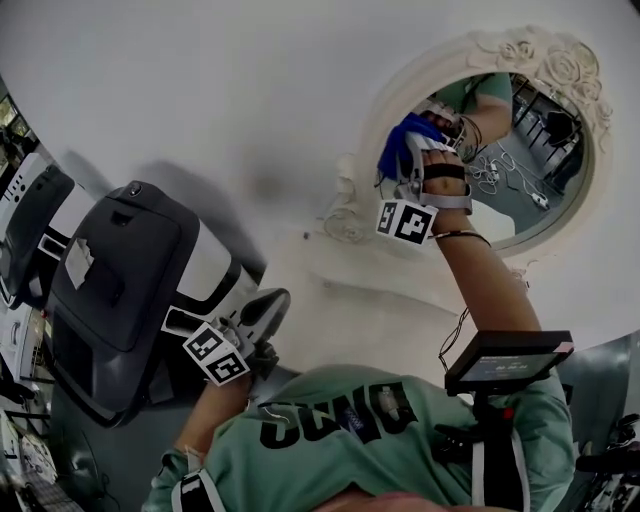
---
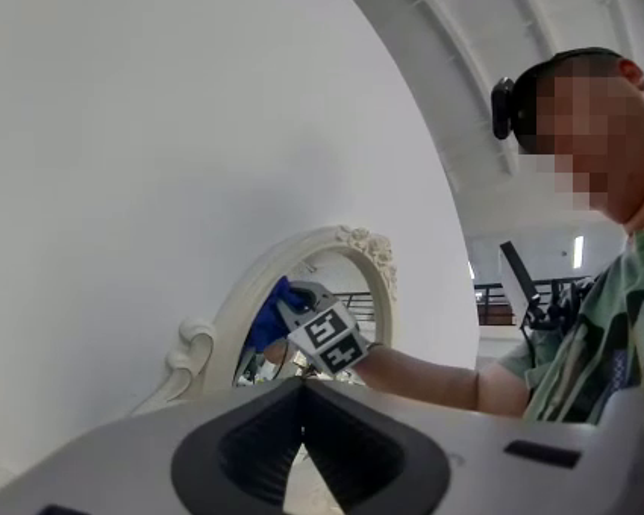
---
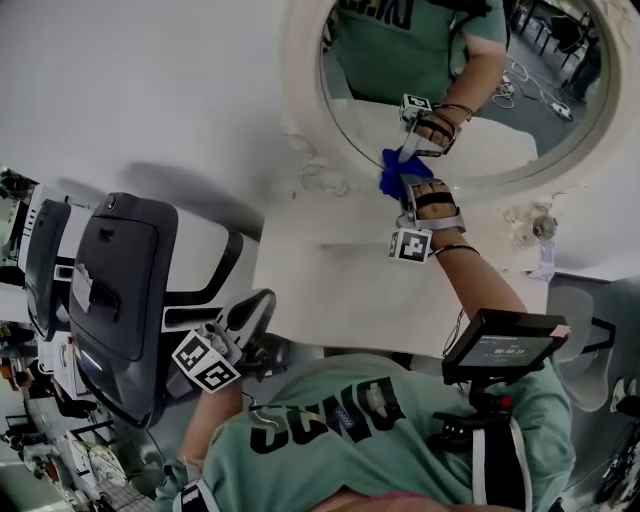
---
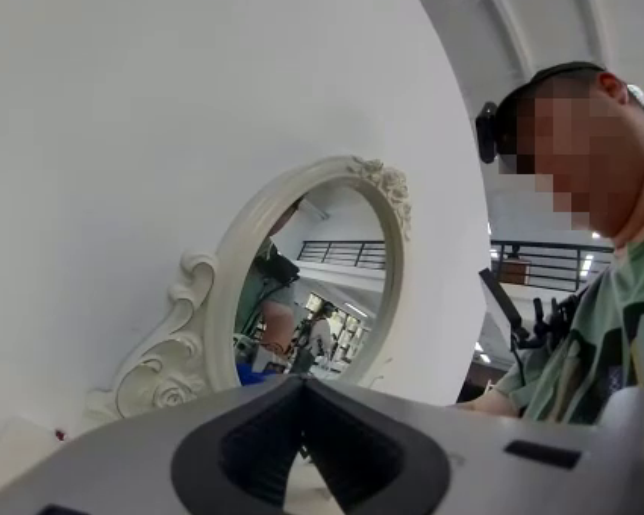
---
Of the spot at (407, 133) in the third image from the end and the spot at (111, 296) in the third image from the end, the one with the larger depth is the spot at (407, 133) in the third image from the end.
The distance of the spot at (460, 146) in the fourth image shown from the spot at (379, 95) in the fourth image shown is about 29.5 inches.
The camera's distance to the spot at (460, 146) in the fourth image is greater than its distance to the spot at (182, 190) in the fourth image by 30.7 inches.
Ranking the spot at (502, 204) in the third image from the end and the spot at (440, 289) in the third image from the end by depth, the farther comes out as the spot at (502, 204) in the third image from the end.
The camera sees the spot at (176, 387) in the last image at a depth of 11.2 inches.
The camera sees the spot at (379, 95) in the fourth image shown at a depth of 24.2 inches.
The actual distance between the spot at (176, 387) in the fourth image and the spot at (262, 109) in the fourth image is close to 20.1 inches.
